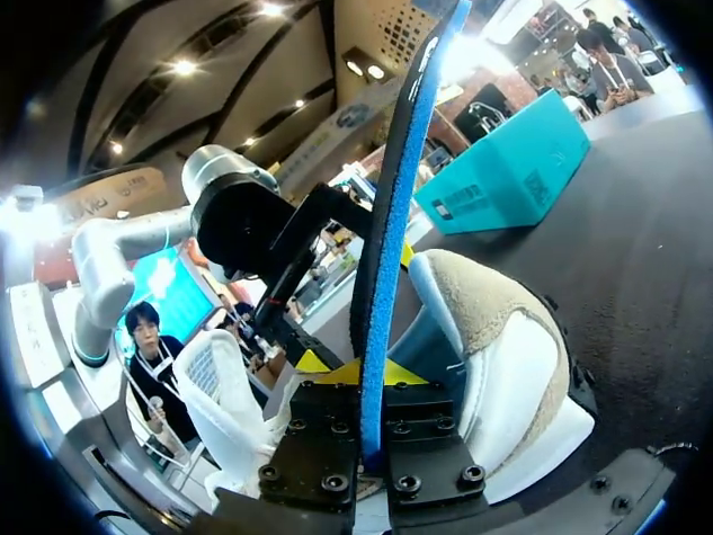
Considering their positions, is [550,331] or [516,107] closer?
[550,331]

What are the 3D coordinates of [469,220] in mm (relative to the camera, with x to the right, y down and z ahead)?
(222, -95, 426)

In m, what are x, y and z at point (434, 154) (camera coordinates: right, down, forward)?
(2.050, -3.065, 5.648)

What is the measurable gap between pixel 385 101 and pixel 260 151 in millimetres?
3730

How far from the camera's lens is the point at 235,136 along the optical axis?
490.0cm

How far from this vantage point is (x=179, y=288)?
1201mm

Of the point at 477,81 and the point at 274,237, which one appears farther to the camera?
the point at 477,81

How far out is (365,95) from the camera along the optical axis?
513.8 centimetres

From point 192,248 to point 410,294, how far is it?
5.029 m

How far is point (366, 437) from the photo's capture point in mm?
62

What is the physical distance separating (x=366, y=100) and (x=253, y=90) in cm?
295.6

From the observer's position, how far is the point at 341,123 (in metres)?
5.711

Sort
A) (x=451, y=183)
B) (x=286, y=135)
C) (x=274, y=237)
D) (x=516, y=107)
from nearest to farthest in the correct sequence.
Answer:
(x=274, y=237) → (x=451, y=183) → (x=516, y=107) → (x=286, y=135)

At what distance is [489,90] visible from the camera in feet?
12.886

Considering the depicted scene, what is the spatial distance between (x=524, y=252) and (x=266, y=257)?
285 millimetres

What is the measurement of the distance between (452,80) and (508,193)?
252.20 inches

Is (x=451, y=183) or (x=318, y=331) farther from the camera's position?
(x=318, y=331)

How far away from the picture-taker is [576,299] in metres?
0.124

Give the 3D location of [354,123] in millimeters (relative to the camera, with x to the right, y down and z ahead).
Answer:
(-121, -3970, 5673)

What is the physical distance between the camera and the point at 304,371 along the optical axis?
0.509 ft

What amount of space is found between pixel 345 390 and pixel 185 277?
156.4cm

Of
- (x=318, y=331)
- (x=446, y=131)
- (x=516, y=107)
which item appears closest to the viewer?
(x=318, y=331)

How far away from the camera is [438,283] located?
8.9 cm
